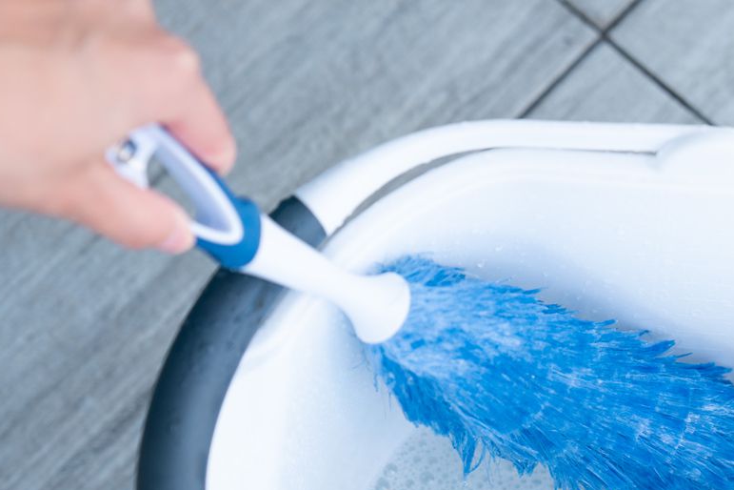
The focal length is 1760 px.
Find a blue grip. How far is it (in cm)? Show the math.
Pixel: (244, 240)
Endpoints: (231, 269), (243, 199)
Apparent size = √((243 − 231)² + (269 − 199)²) = 71 px
True size ≈ 2.2 cm
Distance from the camera = focal length × true size ÷ apparent size = 1760 × 2.2 ÷ 71 = 54.5 cm
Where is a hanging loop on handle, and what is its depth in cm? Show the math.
Pixel: (200, 188)
Endpoints: (129, 133), (257, 252)
Apparent size = √((257 − 129)² + (252 − 133)²) = 175 px
True size ≈ 5.3 cm
Distance from the camera = focal length × true size ÷ apparent size = 1760 × 5.3 ÷ 175 = 53.3 cm
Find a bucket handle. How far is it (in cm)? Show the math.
Pixel: (460, 142)
Endpoints: (294, 193), (708, 128)
Apparent size = √((708 − 294)² + (193 − 128)²) = 419 px
True size ≈ 14.3 cm
Distance from the camera = focal length × true size ÷ apparent size = 1760 × 14.3 ÷ 419 = 60.1 cm
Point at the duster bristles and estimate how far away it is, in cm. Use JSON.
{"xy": [689, 455], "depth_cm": 67.6}
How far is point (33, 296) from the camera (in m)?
0.789
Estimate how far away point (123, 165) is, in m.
0.512
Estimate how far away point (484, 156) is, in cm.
61.4
